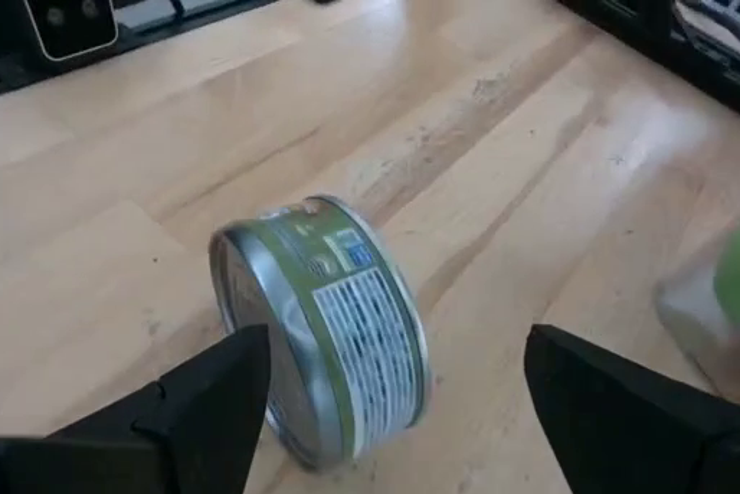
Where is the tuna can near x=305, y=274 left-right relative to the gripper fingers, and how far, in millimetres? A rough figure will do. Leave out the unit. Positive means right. -22
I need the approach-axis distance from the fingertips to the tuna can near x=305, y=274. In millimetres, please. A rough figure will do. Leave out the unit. 15
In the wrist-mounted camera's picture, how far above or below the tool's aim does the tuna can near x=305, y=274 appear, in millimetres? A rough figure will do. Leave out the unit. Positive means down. -11
